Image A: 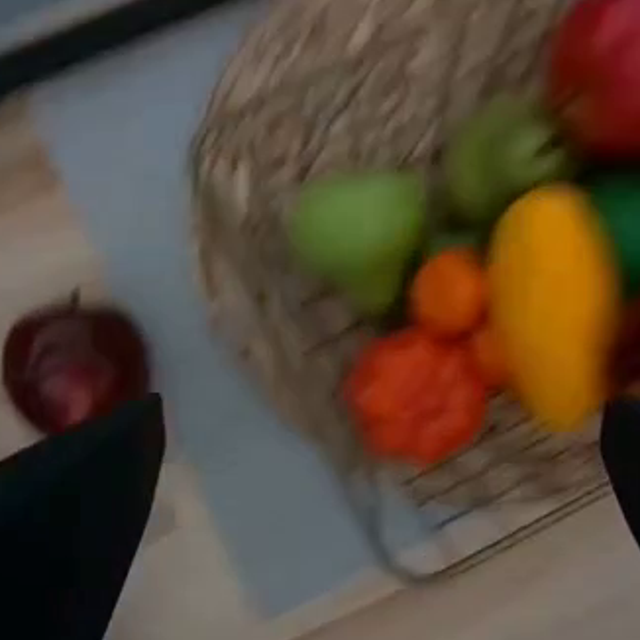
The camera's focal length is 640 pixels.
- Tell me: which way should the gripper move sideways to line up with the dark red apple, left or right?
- left
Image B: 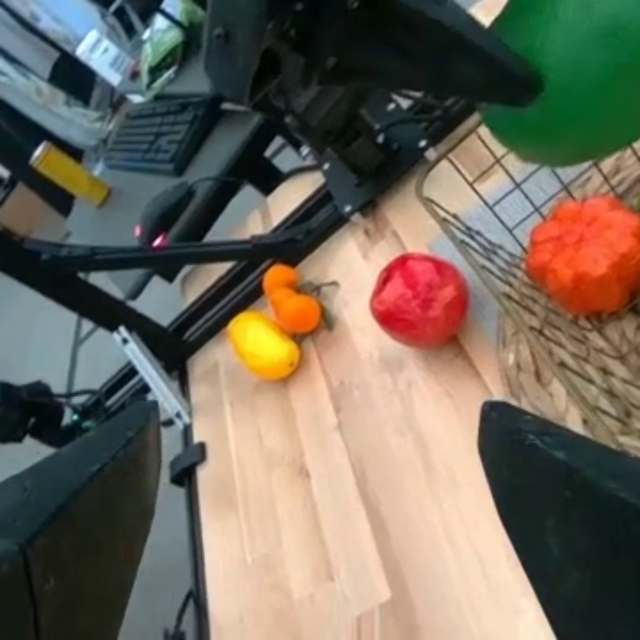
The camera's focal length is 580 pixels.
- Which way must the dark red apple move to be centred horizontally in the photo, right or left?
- left
